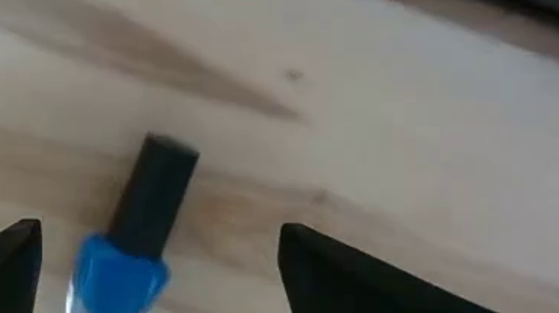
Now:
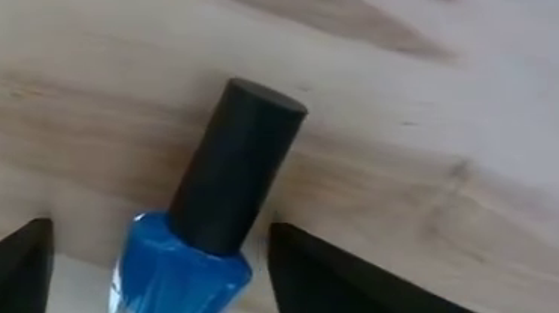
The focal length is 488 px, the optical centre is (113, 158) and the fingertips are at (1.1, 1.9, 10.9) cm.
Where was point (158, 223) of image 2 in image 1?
[102, 238]
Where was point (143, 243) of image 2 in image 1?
[92, 254]
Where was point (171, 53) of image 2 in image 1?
[106, 116]
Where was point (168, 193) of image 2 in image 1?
[106, 215]
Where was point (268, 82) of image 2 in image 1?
[175, 134]
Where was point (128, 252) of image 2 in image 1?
[81, 262]
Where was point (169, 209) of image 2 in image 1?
[109, 227]
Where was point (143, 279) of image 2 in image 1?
[94, 282]
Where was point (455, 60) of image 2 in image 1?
[306, 120]
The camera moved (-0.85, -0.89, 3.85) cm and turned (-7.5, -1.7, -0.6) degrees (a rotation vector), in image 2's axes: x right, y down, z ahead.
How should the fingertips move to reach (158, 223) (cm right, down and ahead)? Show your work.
In image 1: (102, 238)
Lens distortion: small
Without the rotation = (102, 238) rotated by (7.5, 1.7, 0.6) degrees = (116, 173)
Shift in y = 173 - 223 = -50 px
Pixels from centre = 173 - 158 = 15 px
Depth = (focal length * move down - pixels from centre * move ahead) / shift = (488 * (-0.89) - 15 * 3.85) / (-50) = (-434.32 - 57.75) / (-50) = -492.07 / (-50) = 9.8 cm
Right of the camera = (x - centre x) * depth / focal length = (158 - 113) * 9.8 / 488 = 0.9 cm
Down from the camera = (y - centre y) * depth / focal length = (223 - 158) * 9.8 / 488 = 1.3 cm
Offset = (right, down, depth) - fingertips = (0.9, 1.3, 9.8) - (1.1, 1.9, 10.9) = (-0.2, -0.6, -1.1) cm
Is that point where the fingertips would close? yes
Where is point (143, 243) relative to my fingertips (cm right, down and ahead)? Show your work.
In image 1: (92, 254)
Lens distortion: small
Without the rotation = (92, 254) rotated by (7.5, 1.7, 0.6) degrees = (106, 189)
Shift in y = 189 - 243 = -54 px
Pixels from centre = 189 - 158 = 31 px
Depth = (focal length * move down - pixels from centre * move ahead) / shift = (488 * (-0.89) - 31 * 3.85) / (-54) = (-434.32 - 119.35) / (-54) = -553.67 / (-54) = 10.3 cm
Right of the camera = (x - centre x) * depth / focal length = (143 - 113) * 10.3 / 488 = 0.6 cm
Down from the camera = (y - centre y) * depth / focal length = (243 - 158) * 10.3 / 488 = 1.8 cm
Offset = (right, down, depth) - fingertips = (0.6, 1.8, 10.3) - (1.1, 1.9, 10.9) = (-0.5, -0.1, -0.6) cm
Is that point where the fingertips would close? yes
